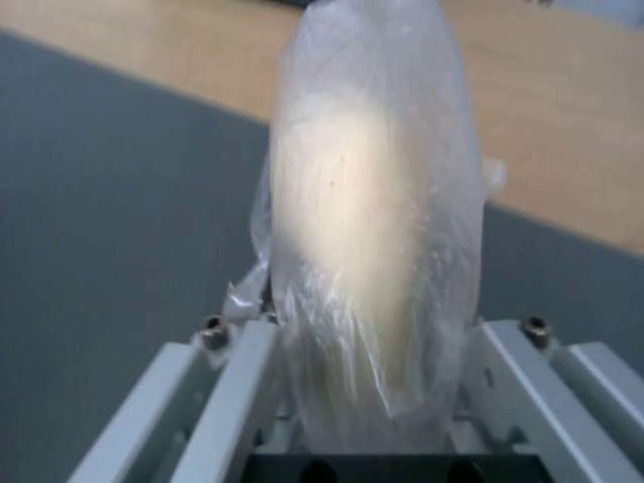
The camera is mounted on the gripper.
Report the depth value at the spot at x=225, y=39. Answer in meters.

Depth: 0.238 meters.

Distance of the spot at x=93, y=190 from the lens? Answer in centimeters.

Looks like 15.8 centimeters.

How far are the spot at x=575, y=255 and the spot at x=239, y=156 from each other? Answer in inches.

Somewhere around 7.1 inches.

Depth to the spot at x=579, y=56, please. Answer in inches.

Estimated at 11.0 inches.

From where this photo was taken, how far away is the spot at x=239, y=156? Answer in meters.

It's about 0.179 meters away.

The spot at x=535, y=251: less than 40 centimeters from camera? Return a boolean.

true

